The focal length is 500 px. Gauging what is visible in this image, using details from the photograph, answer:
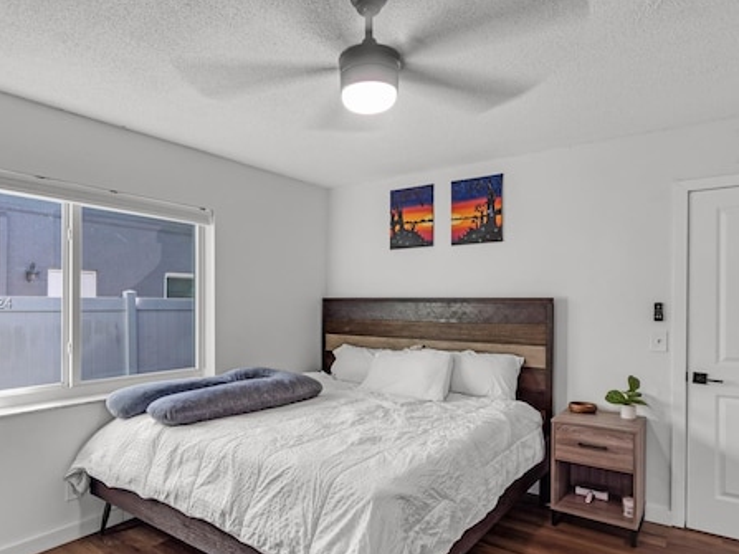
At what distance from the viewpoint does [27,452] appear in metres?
2.40

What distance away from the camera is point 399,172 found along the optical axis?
4.07 m

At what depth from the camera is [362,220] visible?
4.41m

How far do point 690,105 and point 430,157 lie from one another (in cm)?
150

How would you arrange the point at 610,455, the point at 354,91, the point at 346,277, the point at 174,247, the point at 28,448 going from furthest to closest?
the point at 346,277
the point at 174,247
the point at 610,455
the point at 28,448
the point at 354,91

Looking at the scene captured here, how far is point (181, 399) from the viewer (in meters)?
2.48

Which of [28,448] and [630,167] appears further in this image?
[630,167]

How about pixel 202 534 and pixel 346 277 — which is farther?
pixel 346 277

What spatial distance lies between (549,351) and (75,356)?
2.98 metres

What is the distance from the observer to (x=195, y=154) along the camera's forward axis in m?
3.41

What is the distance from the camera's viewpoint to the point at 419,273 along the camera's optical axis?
4.07 meters

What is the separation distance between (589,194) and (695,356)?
1166mm

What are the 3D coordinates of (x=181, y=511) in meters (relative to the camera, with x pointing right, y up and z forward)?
(-0.87, -1.09, 2.18)

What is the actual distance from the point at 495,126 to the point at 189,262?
2.22 metres

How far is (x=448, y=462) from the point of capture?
2147 mm

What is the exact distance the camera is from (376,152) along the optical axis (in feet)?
11.6

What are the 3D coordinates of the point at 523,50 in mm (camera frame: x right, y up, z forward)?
(626, 931, 2178)

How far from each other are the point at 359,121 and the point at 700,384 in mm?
2510

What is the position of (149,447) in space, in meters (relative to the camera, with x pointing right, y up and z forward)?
(-1.10, -0.85, 2.36)

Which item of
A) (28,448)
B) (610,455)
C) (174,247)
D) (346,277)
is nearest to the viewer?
(28,448)

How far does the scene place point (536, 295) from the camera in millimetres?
3579

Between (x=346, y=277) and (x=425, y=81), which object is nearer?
(x=425, y=81)

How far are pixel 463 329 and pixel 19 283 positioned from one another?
2877 mm
